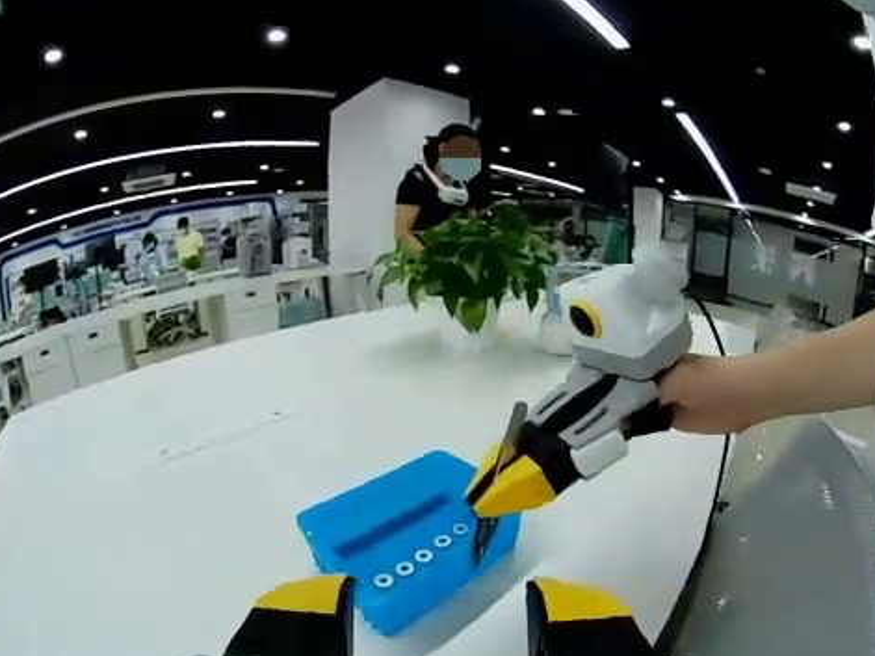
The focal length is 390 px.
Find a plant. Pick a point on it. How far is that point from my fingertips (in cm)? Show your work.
Where the fingertips would meet: at (457, 571), depth ≈ 11.6 cm
Plant: at (480, 259), depth ≈ 70.6 cm
Forward = object depth − fingertip depth = 70.6 − 11.6 = 59.0 cm
Right of the fingertips ≈ 6.0 cm
Down from the fingertips ≈ -29.9 cm
Distance = √(forward² + right² + down²) = √(59.0² + 6.0² + (-29.9)²) = 66.4 cm
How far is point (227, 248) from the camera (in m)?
4.47
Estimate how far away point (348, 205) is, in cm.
307.4
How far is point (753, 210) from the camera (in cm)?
383.7
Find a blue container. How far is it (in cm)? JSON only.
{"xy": [396, 534], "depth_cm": 34.8}
